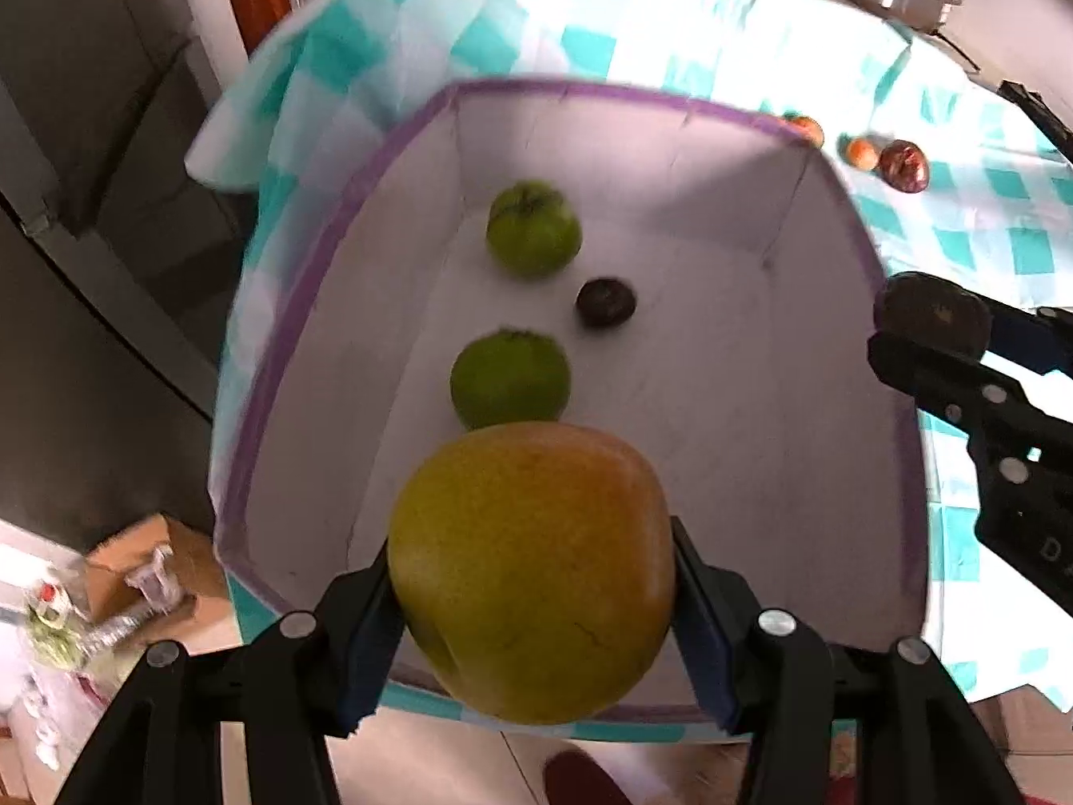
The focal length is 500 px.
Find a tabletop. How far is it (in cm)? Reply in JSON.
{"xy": [743, 33], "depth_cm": 37.6}
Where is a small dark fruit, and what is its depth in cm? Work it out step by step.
Location: (604, 302)
Endpoints: (577, 312), (635, 293)
Span in the image = √((635 - 577)² + (312 - 293)²) = 61 px
Physical span ≈ 3.8 cm
Depth = focal length · physical span / span in the image = 500 · 3.8 / 61 = 31.1 cm
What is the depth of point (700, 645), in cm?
7.1
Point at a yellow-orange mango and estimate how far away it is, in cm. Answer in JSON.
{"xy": [535, 569], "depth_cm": 6.7}
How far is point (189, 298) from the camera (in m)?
0.467
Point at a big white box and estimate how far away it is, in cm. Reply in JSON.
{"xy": [703, 217], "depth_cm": 33.0}
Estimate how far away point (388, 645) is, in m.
0.081
